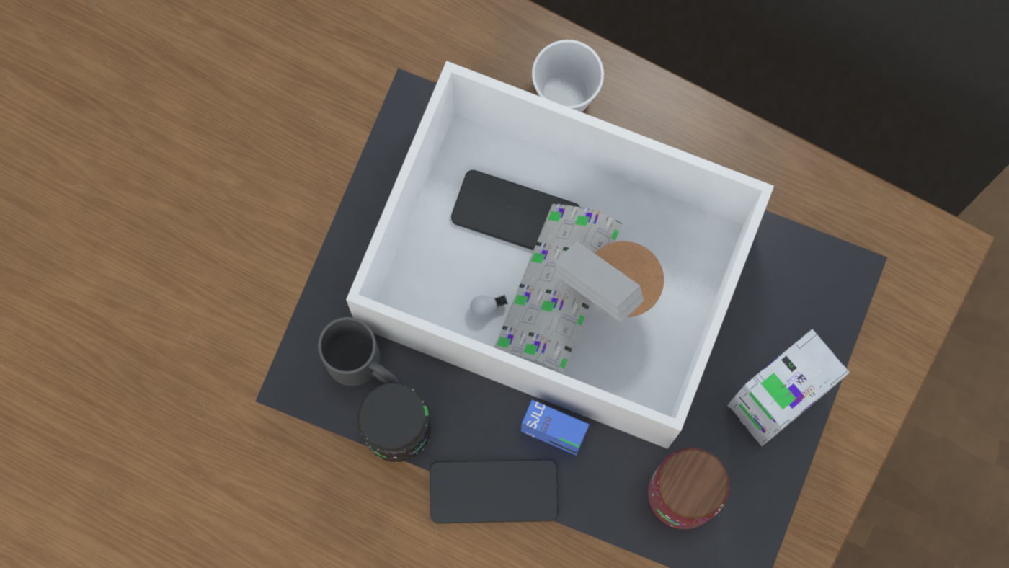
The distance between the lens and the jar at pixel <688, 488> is 2.21 meters.
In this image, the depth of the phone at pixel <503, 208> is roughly 2.39 meters.
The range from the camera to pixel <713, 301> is 2.37 meters.
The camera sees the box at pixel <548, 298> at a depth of 2.29 meters.
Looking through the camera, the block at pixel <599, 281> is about 2.22 meters away.
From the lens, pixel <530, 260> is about 2.35 meters away.
